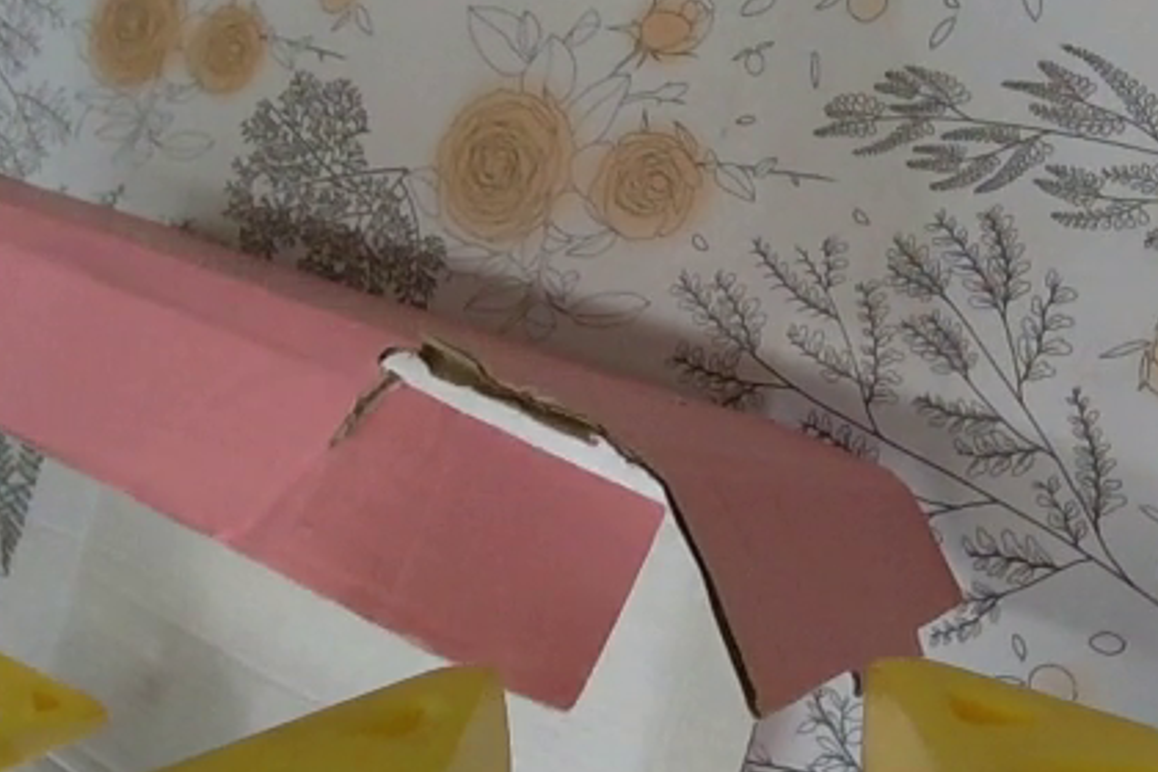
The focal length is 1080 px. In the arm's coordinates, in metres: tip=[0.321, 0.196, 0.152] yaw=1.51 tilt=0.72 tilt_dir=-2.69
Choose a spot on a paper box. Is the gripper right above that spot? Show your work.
Paper box: at (594, 572)
Spot straight below the gripper: (928, 594)
Offset right in the image ≈ -0.015 m
Offset up in the image ≈ 0.011 m
Image right, in the arm's axes = (cos(yaw), sin(yaw)) = (cos(1.51), sin(1.51)) = (0.061, 0.998)
Image up, in the arm's axes = (-sin(yaw), cos(yaw)) = (-0.998, 0.061)
Move = offset right × image right + offset up × image up = -0.015 × (0.061, 0.998) + 0.011 × (-0.998, 0.061) = (-0.012, -0.014) m
Target = tip + move = (0.321, 0.196) + (-0.012, -0.014) = (0.309, 0.182) m
Distance to move = √((-0.012)² + (-0.014)²) = 0.018 m
Lined up (within 0.02 m)? 0.018 < 0.02, so yes
